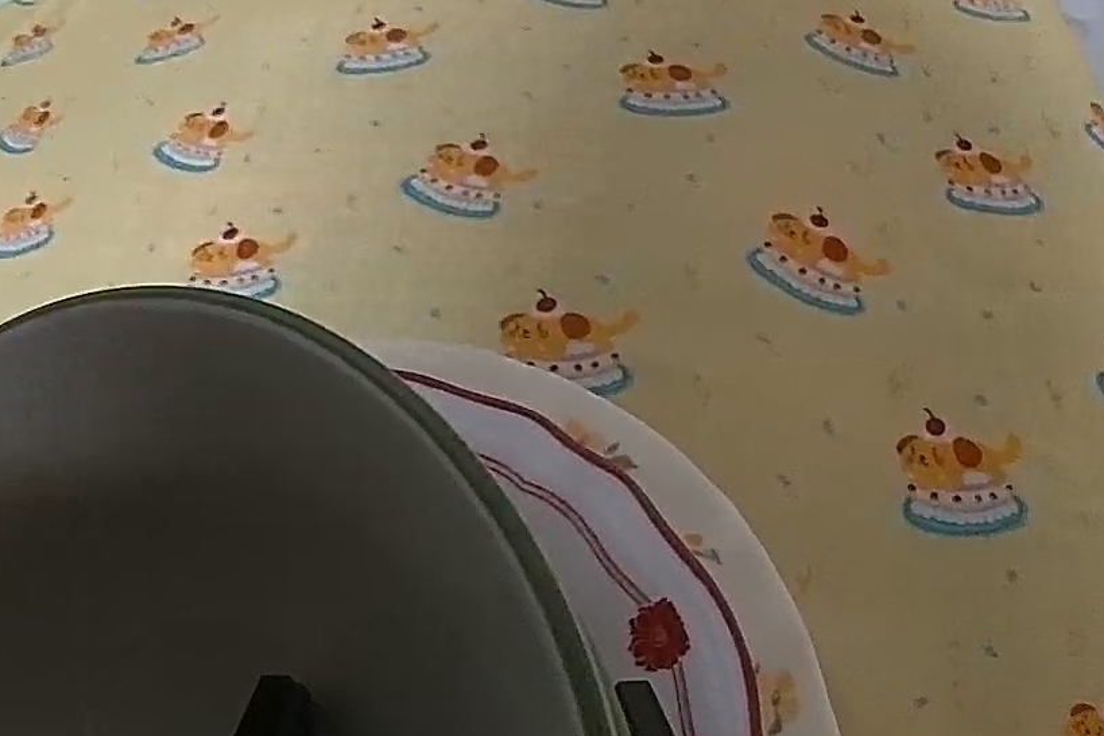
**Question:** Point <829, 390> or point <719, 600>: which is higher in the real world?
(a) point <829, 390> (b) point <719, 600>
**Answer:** b

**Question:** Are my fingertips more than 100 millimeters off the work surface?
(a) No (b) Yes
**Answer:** a

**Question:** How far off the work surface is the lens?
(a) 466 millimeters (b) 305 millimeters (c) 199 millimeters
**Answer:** c

